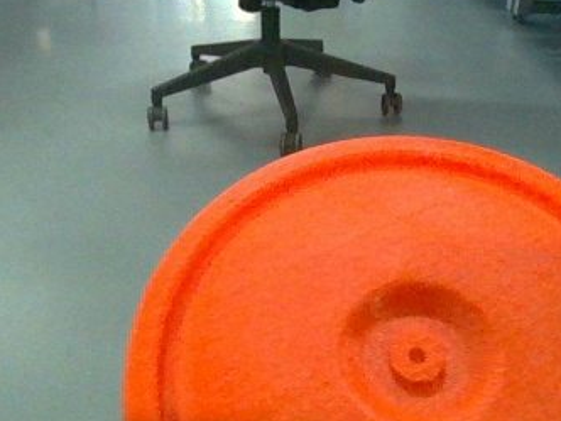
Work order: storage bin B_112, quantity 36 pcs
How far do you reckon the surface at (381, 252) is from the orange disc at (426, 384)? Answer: 0.013 metres
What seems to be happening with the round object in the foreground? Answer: It is right in front of the camera, perhaps being held up or inspected, but the exact task isn't clear.
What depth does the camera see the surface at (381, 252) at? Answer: 0.064 metres
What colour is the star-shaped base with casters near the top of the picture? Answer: Black
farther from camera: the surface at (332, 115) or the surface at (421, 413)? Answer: The surface at (332, 115)
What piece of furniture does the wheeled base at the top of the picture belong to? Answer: An office chair
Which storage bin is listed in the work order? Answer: B_112
